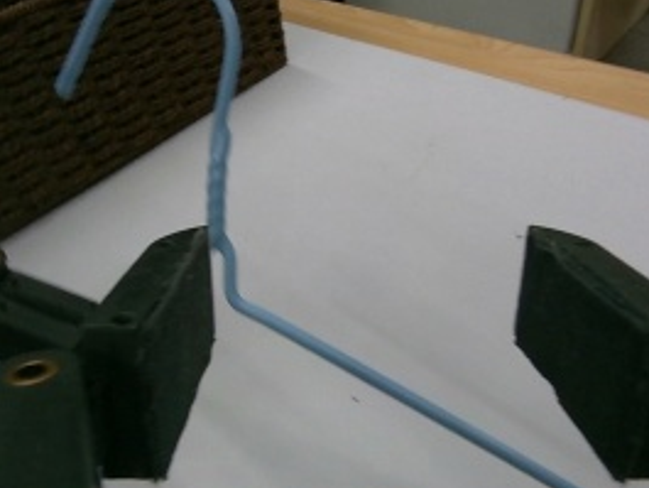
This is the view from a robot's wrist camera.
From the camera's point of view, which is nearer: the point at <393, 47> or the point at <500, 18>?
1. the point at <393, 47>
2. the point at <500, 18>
1. the point at <393, 47>
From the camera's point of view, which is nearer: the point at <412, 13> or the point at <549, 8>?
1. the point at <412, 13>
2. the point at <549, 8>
2. the point at <549, 8>
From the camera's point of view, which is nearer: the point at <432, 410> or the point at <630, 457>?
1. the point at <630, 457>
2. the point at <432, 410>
1. the point at <630, 457>
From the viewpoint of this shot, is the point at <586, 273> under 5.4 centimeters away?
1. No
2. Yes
1. No
